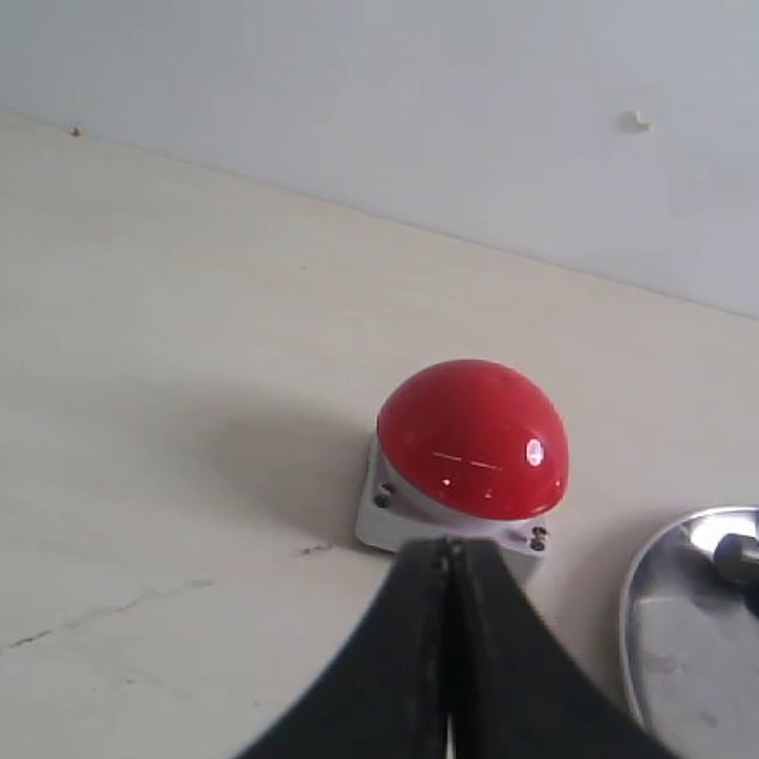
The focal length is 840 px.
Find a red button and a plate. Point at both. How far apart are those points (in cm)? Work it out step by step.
Red button: pixel (472, 439), depth ≈ 34.9 cm
Plate: pixel (689, 672), depth ≈ 36.6 cm
Difference across the image ≈ 13.7 cm
Depth difference = 36.6 - 34.9 = 1.7 cm
Total distance = √(difference across the image² + depth difference²) = √(13.7² + 1.7²) = 13.8 cm
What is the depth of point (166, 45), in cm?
60.2
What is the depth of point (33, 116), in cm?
64.0
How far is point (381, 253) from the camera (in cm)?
62.1
